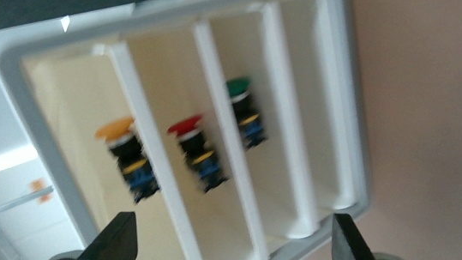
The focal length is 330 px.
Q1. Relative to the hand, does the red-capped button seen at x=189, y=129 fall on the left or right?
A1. left

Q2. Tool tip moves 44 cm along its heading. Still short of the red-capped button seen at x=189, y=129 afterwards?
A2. Nope.

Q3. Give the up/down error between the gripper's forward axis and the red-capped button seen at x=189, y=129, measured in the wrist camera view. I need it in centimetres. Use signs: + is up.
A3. +2.0

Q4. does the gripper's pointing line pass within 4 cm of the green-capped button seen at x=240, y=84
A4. Nope.

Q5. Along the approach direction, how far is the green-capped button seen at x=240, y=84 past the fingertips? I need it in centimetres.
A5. 22.4

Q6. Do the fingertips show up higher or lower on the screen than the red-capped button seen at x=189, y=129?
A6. Lower.

